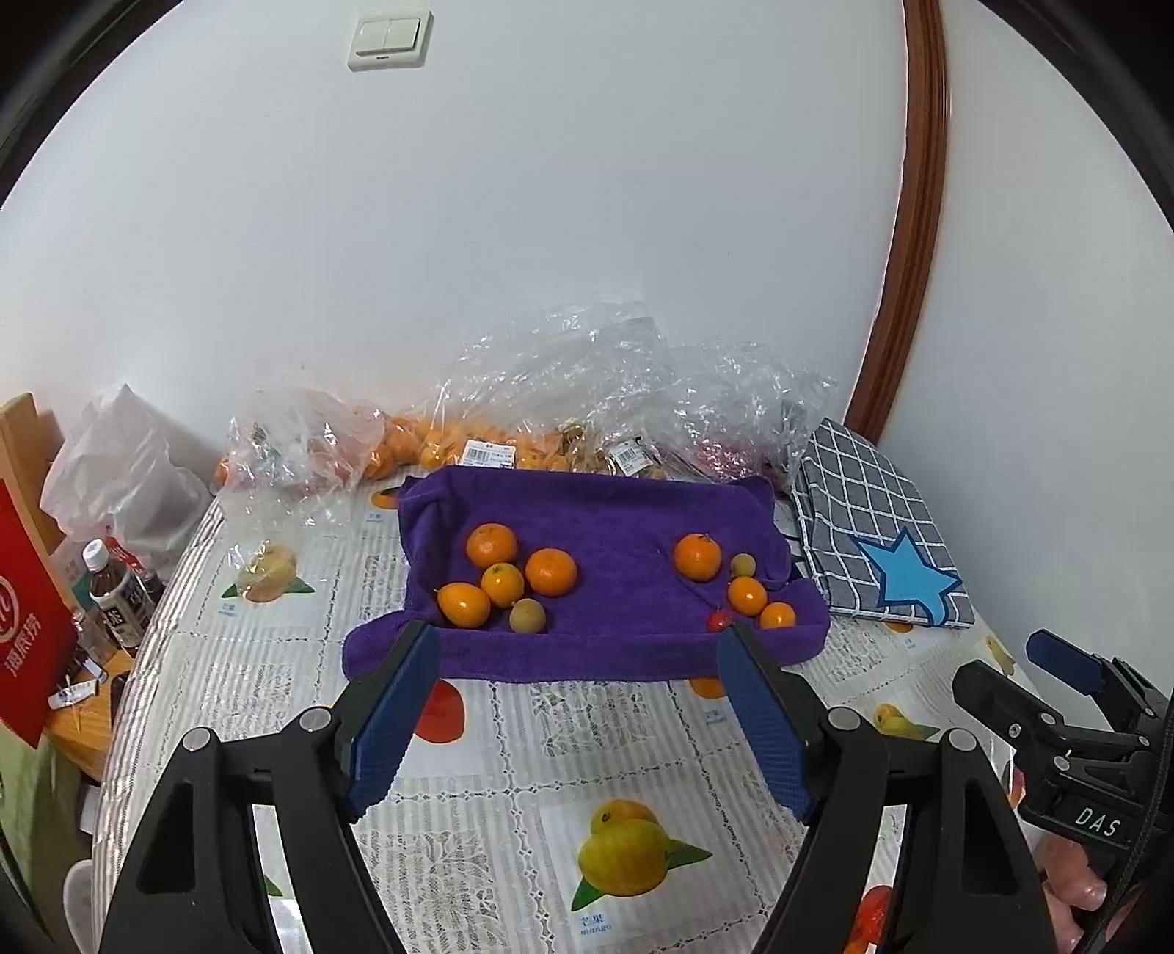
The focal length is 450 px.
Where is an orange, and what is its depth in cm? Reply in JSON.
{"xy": [552, 571], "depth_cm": 35.0}
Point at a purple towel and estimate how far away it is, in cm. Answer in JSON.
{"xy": [629, 621], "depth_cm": 35.1}
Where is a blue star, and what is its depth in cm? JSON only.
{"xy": [907, 577], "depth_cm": 41.2}
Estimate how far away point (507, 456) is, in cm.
47.8
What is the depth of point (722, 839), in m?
0.210
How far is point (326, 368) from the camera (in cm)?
47.7
